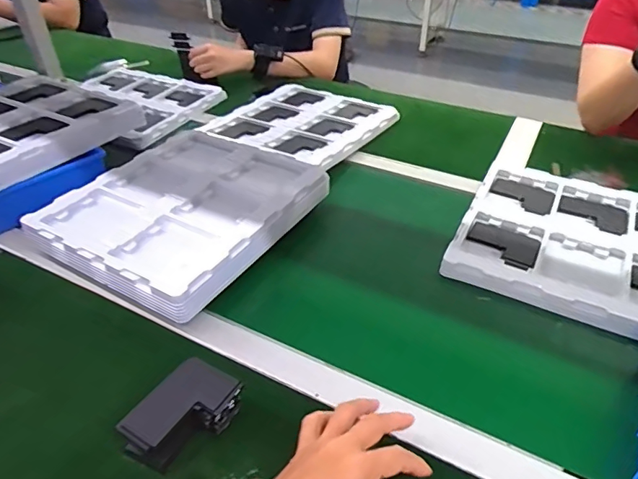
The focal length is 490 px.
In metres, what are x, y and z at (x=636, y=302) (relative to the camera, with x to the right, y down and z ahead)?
(0.366, 0.073, 0.565)

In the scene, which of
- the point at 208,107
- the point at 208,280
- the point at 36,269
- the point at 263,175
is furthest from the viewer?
the point at 208,107

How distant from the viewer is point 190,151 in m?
0.773

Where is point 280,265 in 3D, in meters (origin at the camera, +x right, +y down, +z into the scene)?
(-0.053, 0.036, 0.676)

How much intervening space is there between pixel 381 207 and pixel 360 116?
29.4cm

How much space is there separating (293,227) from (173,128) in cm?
37.6

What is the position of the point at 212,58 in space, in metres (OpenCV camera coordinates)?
(-0.228, -0.388, 1.049)

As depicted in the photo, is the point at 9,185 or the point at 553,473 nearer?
the point at 553,473

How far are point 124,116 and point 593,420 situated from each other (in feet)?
2.584

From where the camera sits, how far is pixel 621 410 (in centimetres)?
54.6

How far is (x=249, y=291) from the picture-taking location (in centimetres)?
65.4

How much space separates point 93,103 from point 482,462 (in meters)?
0.796

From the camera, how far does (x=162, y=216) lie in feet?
2.035

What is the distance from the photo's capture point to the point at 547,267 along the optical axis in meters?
0.611

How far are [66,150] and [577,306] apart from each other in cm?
72.5

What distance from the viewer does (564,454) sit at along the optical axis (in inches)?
22.37

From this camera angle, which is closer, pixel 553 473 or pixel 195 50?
pixel 553 473

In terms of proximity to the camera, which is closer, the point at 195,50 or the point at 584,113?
the point at 584,113

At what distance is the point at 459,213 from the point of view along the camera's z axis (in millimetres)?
709

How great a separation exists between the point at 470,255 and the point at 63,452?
49.2 centimetres

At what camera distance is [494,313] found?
1.995 feet

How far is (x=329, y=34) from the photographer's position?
1.169 meters

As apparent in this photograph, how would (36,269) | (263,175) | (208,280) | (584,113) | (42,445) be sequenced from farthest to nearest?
(584,113), (263,175), (36,269), (208,280), (42,445)
